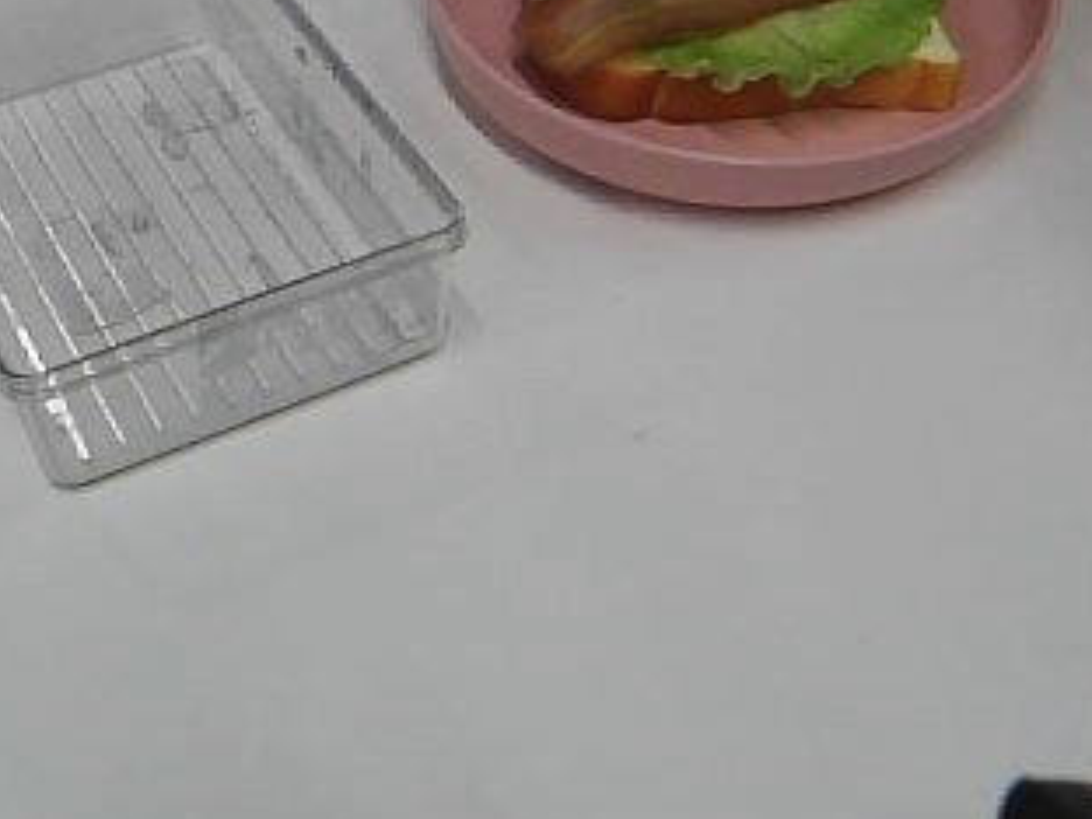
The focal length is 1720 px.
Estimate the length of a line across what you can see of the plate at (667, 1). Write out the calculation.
True size ≈ 20.4 cm
Edges: (428, 1), (1058, 1)
Size in pixels = 1058 - 428 = 630 px
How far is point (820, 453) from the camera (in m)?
0.472
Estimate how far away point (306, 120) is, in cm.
55.3
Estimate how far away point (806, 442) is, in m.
0.475
